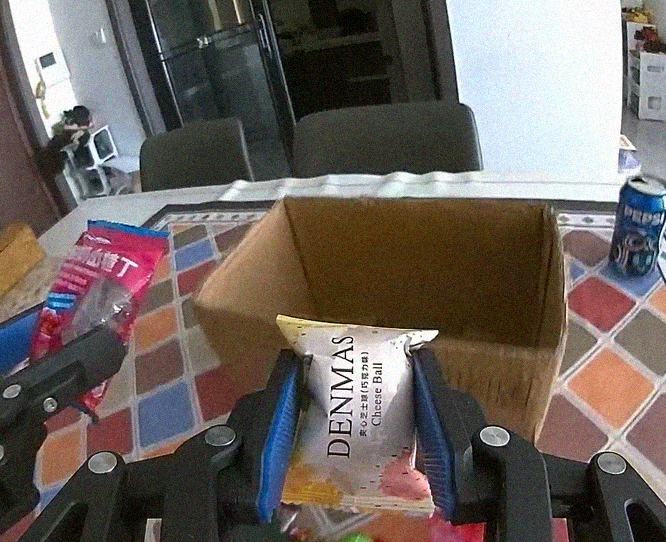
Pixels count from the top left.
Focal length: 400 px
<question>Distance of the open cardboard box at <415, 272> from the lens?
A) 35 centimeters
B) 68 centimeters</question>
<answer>A) 35 centimeters</answer>
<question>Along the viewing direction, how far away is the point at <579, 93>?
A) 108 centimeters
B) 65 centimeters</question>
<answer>A) 108 centimeters</answer>
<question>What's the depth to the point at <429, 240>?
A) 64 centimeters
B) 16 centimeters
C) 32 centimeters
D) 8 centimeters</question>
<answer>C) 32 centimeters</answer>
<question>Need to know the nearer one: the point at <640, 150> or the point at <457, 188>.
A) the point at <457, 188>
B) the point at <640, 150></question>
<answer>A) the point at <457, 188></answer>
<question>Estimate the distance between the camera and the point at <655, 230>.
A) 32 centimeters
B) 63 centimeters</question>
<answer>A) 32 centimeters</answer>
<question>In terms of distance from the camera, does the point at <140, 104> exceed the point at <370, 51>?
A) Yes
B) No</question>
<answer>B) No</answer>
